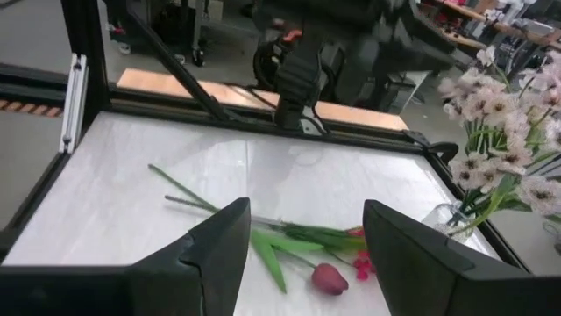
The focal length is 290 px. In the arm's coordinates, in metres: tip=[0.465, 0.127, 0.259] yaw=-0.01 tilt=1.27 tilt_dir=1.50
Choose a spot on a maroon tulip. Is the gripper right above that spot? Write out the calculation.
Maroon tulip: pixel (329, 278)
Where the gripper would land: below the image
Gap right in the image ≈ 0.092 m
Gap up in the image ≈ 0.107 m
Image right, in the arm's axes = (cos(yaw), sin(yaw)) = (cos(-0.01), sin(-0.01)) = (1.000, -0.010)
Image up, in the arm's axes = (-sin(yaw), cos(yaw)) = (0.010, 1.000)
Move = gap right × image right + gap up × image up = 0.092 × (1.000, -0.010) + 0.107 × (0.010, 1.000) = (0.093, 0.106) m
Goal = tip + move = (0.465, 0.127) + (0.093, 0.106) = (0.558, 0.233) m
Distance to move = √(0.093² + 0.106²) = 0.141 m
Lined up (within 0.02 m)? 0.141 ≥ 0.02, so no
